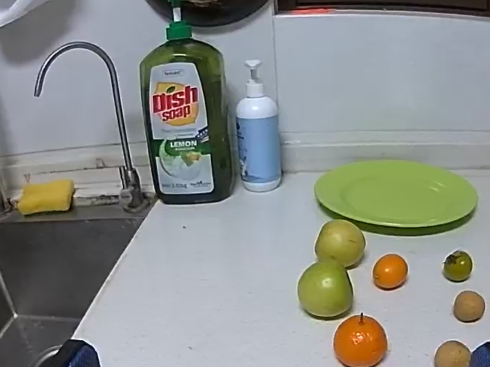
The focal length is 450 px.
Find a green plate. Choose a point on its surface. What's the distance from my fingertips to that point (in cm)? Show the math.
Where the fingertips would meet: pixel (283, 333), depth ≈ 13.1 cm
Green plate: pixel (392, 193), depth ≈ 61.1 cm
Ahead = object depth − fingertip depth = 61.1 − 13.1 = 48.0 cm
Right of the fingertips ≈ 15.1 cm
Down from the fingertips ≈ -6.7 cm
Distance = √(ahead² + right² + down²) = √(48.0² + 15.1² + (-6.7)²) = 50.8 cm
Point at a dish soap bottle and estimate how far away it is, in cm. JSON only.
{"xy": [182, 75], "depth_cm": 53.8}
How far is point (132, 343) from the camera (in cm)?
36.1
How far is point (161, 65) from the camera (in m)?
0.532
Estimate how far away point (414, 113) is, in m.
0.683
